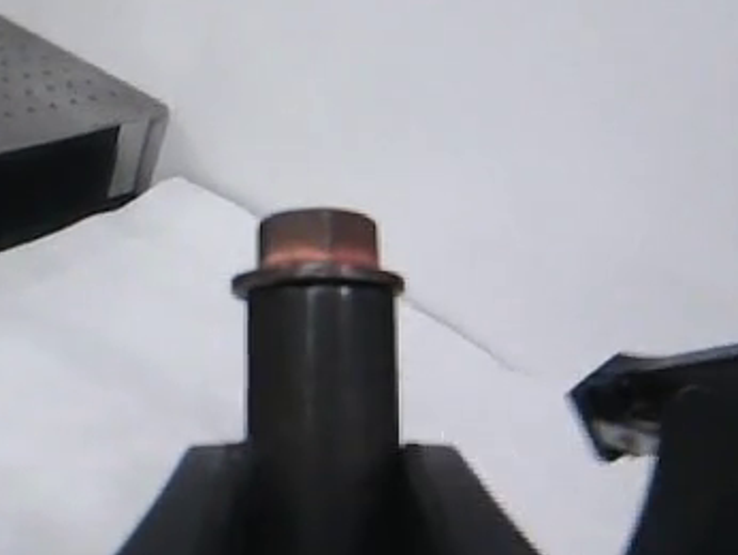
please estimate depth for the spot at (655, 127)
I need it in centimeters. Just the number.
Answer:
71.4
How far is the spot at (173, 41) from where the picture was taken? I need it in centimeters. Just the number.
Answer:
85.6
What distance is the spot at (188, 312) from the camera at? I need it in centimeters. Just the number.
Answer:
71.3
